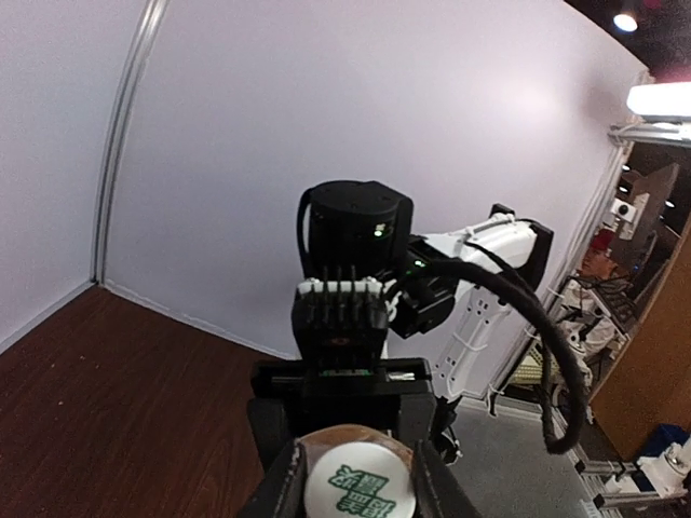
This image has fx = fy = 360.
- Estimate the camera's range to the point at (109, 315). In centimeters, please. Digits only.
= 62.6
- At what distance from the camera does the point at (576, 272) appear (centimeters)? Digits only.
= 71.9
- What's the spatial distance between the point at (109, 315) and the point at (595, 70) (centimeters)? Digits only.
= 114.7
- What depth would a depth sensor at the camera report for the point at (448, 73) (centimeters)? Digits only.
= 60.9
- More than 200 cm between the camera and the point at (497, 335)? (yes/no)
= no
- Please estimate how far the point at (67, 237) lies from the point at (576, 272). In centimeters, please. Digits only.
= 109.7
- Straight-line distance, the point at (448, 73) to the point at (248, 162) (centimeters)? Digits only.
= 42.3
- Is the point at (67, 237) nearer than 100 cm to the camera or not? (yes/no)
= yes
